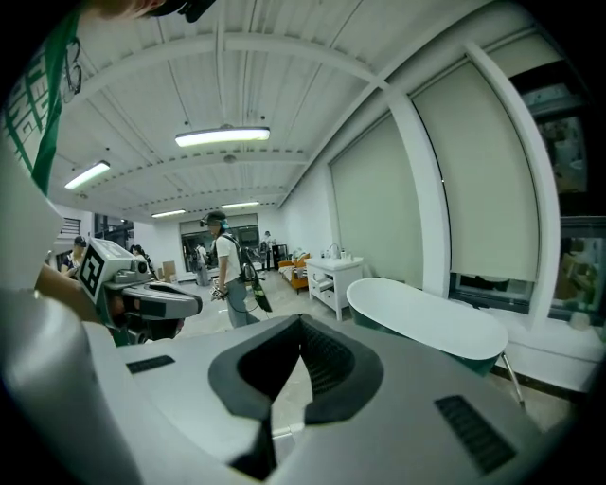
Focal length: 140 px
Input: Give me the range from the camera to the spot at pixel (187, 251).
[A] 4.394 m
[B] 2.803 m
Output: [A] 4.394 m
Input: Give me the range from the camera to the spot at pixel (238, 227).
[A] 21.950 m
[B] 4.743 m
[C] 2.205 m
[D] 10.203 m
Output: [B] 4.743 m
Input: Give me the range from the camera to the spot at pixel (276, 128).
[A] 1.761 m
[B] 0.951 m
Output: [A] 1.761 m
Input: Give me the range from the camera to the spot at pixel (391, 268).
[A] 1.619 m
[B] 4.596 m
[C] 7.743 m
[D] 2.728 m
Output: [A] 1.619 m
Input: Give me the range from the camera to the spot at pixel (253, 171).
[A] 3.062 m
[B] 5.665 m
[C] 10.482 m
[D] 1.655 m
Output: [A] 3.062 m
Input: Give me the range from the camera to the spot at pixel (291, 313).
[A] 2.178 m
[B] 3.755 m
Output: [A] 2.178 m
